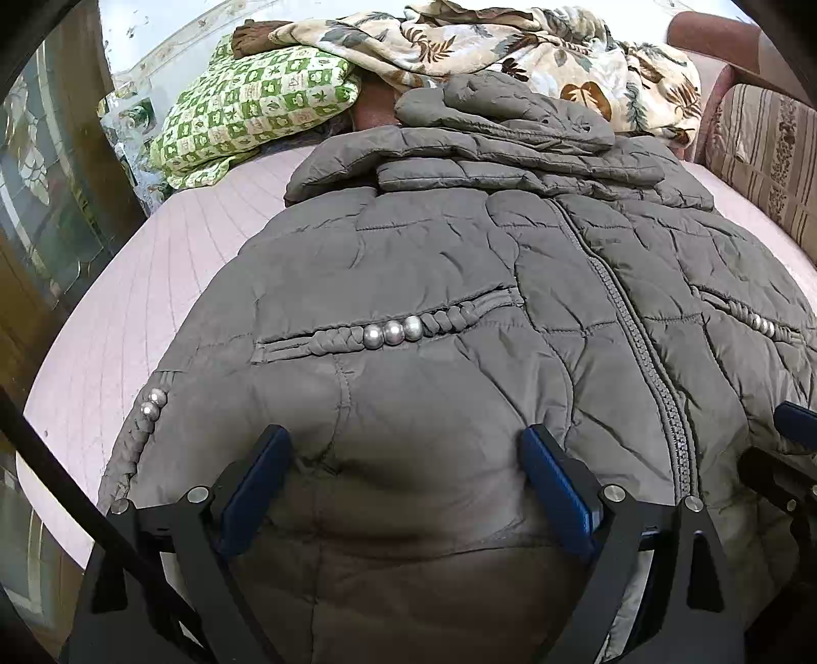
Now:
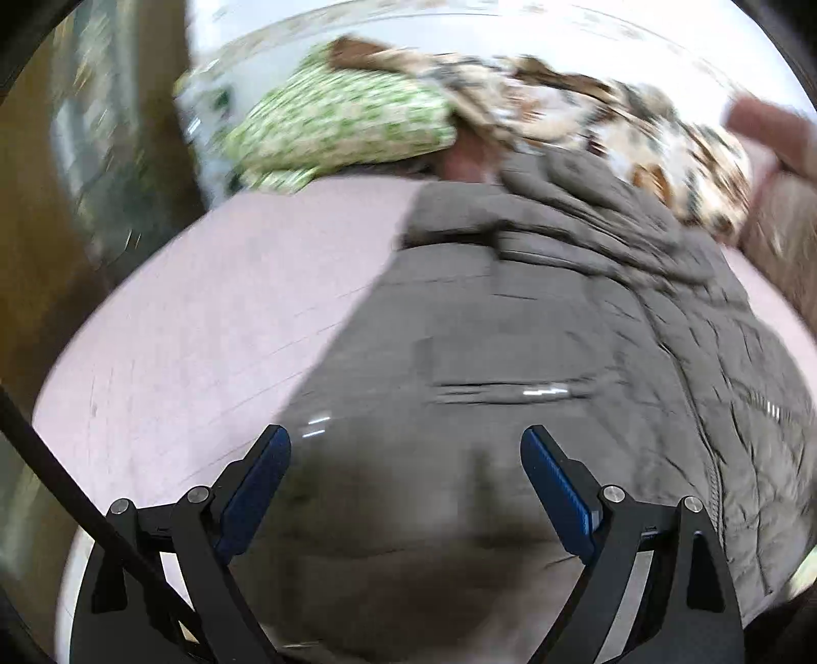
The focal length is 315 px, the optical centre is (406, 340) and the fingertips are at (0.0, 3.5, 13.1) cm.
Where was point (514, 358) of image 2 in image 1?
[360, 295]
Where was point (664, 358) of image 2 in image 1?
[592, 267]
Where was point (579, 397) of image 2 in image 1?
[447, 332]
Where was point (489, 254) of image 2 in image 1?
[370, 192]
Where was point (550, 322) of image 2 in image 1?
[418, 246]
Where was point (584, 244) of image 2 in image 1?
[480, 157]
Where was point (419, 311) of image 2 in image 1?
[267, 266]
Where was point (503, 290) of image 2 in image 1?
[371, 223]
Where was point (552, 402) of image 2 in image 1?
[408, 344]
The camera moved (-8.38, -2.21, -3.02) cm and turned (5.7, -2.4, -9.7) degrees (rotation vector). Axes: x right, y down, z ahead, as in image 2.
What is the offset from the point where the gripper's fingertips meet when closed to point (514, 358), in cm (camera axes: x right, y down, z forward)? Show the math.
Same point in image 1: (360, 295)
Lens distortion: small
Corrected for the turn = (360, 295) rotated by (-5.7, 2.4, 9.7) degrees = (379, 321)
Disparity in x = 379 - 514 = -135 px
Pixels from centre = 379 - 406 = -27 px
Depth = (focal length · move right - pixels from centre · move ahead) / disparity = (315 · (-8.38) - (-27) · (-3.02)) / (-135) = (-2639.7 - 81.54) / (-135) = -2721.24 / (-135) = 20.2 cm
Right of the camera ≈ 7.2 cm
Down from the camera ≈ 1.2 cm
Offset = (right, down, depth) - fingertips = (7.2, 1.2, 20.2) - (0.0, 3.5, 13.1) = (7.2, -2.3, 7.1) cm
Would the fingertips close on that exact spot? no
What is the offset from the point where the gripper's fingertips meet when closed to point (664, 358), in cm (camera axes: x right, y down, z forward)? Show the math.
Same point in image 1: (592, 267)
Lens distortion: too large to triangulate
Depth by eye ≈ 18.5 cm
Right of the camera ≈ 20.2 cm
Down from the camera ≈ 1.4 cm
Offset = (right, down, depth) - fingertips = (20.2, 1.4, 18.5) - (0.0, 3.5, 13.1) = (20.2, -2.1, 5.4) cm
Would the fingertips close on that exact spot? no
